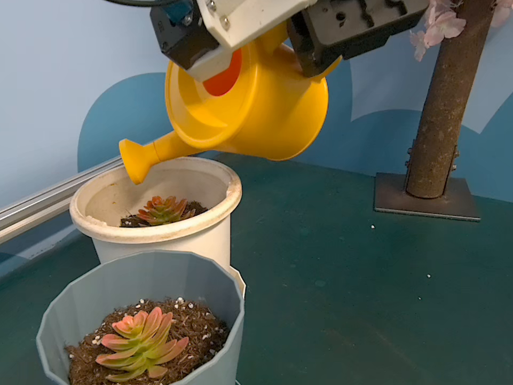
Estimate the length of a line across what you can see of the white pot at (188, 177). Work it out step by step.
Actual size ≈ 14.5 cm
Edge pixels: (70, 208), (231, 212)
Size in pixels = √((231 − 70)² + (212 − 208)²) = 161 px
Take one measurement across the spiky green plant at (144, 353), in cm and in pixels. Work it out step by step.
Actual size ≈ 4.6 cm
Edge pixels: (122, 319), (159, 377)
Size in pixels = √((159 − 122)² + (377 − 319)²) = 69 px
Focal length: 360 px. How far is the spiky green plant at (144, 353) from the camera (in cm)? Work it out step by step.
Depth = focal length × actual size ÷ size in pixels = 360 × 4.6 ÷ 69 = 24.0 cm
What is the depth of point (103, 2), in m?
0.52
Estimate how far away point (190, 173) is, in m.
0.40
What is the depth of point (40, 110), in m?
0.49
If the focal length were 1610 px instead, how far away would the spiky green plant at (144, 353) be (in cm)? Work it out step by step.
Depth = focal length × actual size ÷ size in pixels = 1610 × 4.6 ÷ 69 = 107.3 cm
